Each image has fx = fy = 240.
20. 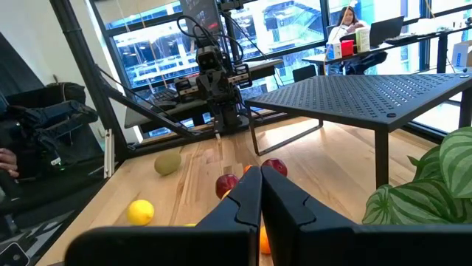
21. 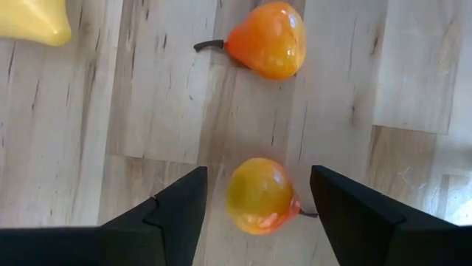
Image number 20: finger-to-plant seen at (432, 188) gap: 177 mm
